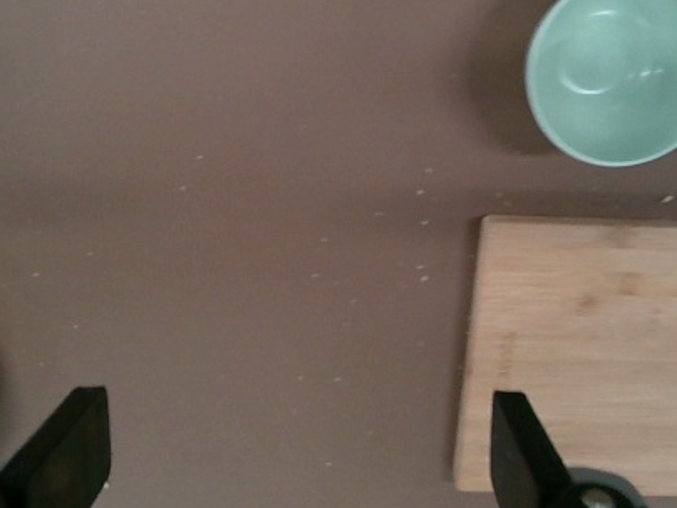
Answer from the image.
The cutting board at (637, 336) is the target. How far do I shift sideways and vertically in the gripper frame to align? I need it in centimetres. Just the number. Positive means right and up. (23.1, -10.2)
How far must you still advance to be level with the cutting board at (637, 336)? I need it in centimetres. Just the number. 31.0
